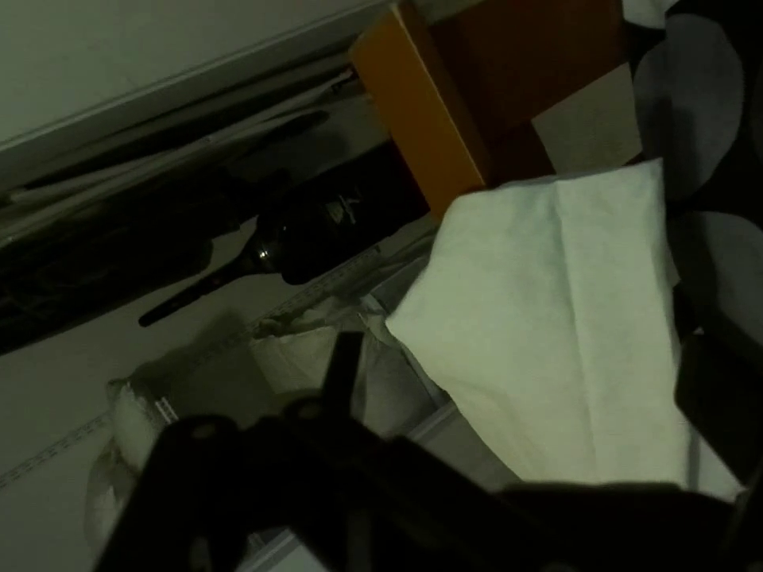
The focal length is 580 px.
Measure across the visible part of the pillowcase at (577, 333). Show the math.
Real size ≈ 15.4 cm
Edges: (407, 351), (674, 323)
Apparent size = √((674 - 407)² + (351 - 323)²) = 268 px
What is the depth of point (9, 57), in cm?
89.4
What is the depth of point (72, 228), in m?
1.149
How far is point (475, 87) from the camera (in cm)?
33.4
